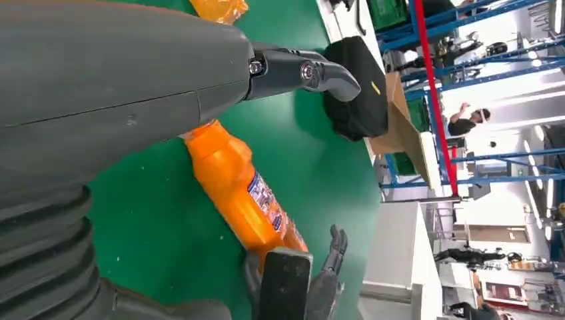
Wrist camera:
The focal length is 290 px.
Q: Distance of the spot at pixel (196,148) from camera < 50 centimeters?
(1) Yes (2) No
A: (1) Yes
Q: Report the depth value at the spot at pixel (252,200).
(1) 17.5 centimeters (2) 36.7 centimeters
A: (2) 36.7 centimeters
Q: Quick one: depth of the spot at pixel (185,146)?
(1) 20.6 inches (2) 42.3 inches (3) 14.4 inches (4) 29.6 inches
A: (3) 14.4 inches
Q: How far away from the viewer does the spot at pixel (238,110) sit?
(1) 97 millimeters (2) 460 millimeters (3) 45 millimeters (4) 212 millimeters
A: (2) 460 millimeters
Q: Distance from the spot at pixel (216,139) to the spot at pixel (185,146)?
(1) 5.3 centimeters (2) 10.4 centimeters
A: (1) 5.3 centimeters
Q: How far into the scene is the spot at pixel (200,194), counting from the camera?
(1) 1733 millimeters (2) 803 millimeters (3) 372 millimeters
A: (3) 372 millimeters
